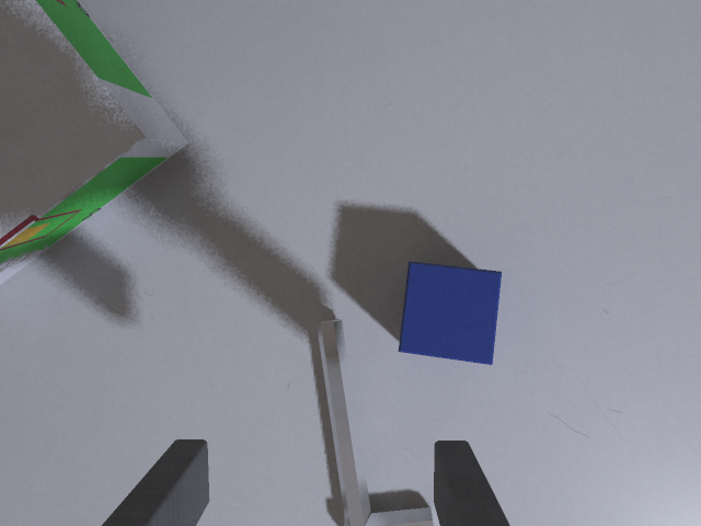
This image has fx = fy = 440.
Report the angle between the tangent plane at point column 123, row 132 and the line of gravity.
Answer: 68°
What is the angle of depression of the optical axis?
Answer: 81°
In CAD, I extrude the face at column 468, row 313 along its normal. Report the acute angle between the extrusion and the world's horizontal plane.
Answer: 90°
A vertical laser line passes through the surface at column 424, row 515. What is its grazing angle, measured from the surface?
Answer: 31°
